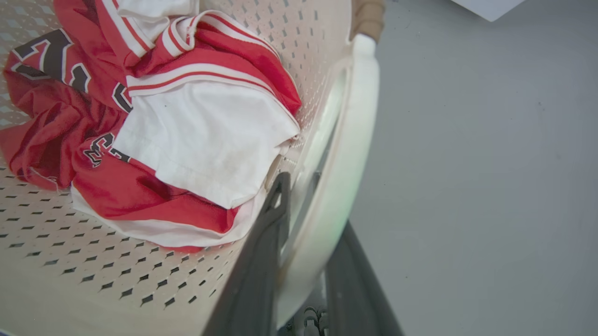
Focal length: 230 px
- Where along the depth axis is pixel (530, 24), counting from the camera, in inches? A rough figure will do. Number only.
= 15
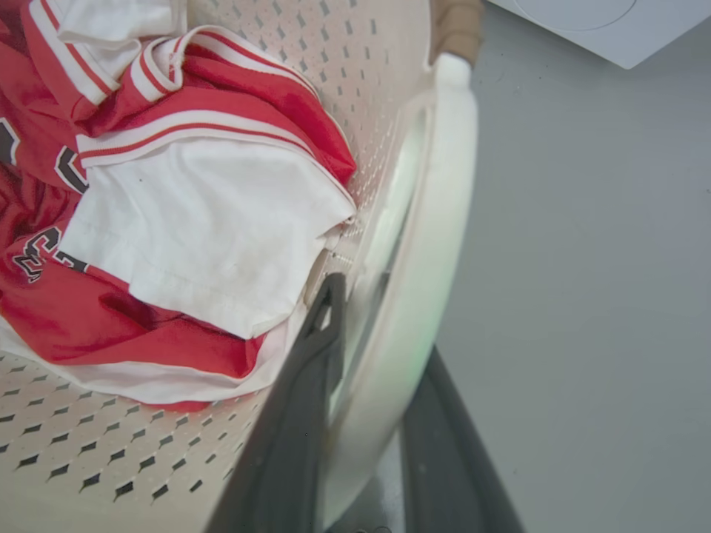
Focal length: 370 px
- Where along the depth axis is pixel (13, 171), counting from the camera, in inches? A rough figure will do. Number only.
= 8
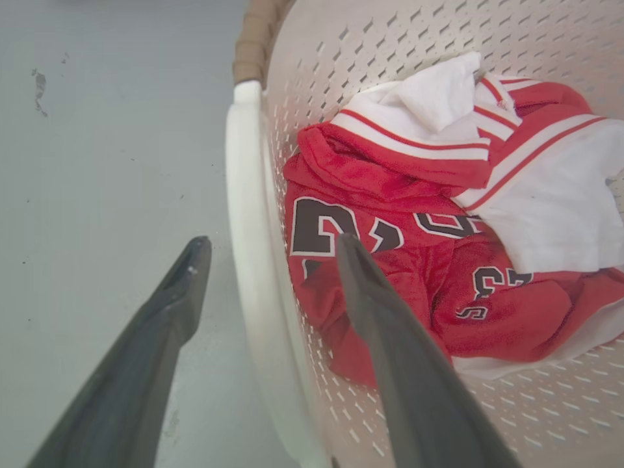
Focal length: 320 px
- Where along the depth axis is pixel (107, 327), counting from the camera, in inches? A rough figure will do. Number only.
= 10
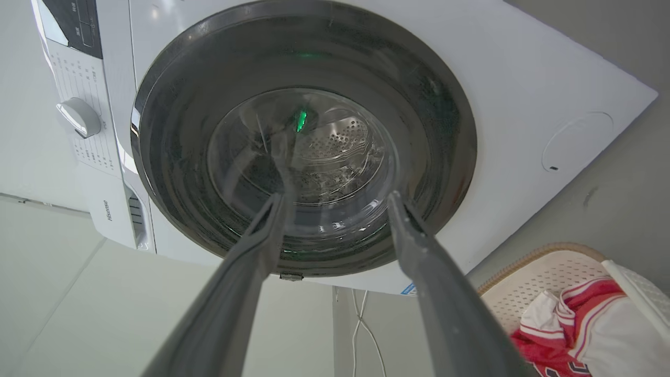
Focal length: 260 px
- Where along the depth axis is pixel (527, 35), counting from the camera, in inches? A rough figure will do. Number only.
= 12
